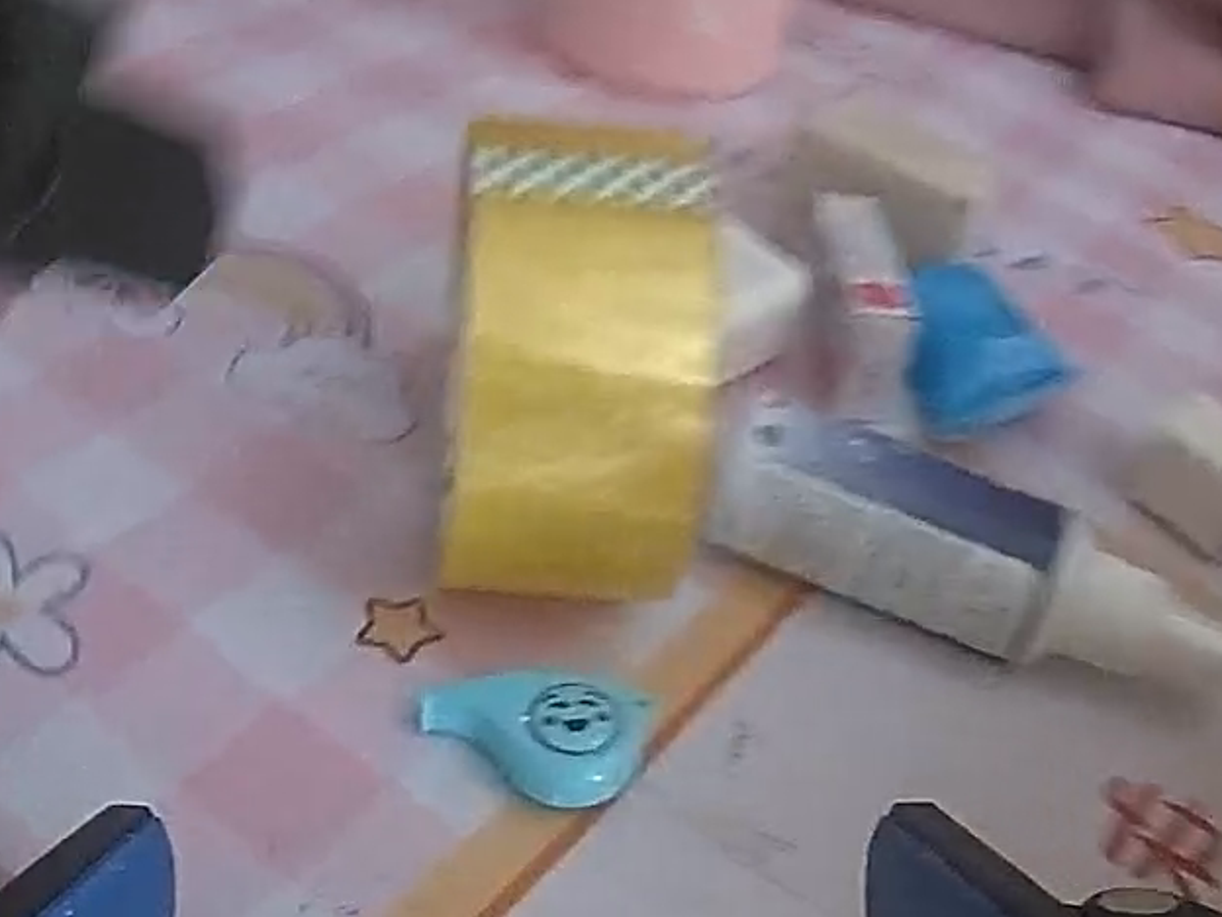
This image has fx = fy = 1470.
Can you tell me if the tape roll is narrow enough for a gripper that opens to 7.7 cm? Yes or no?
yes
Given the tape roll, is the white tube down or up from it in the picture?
down
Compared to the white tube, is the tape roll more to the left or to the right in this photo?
left
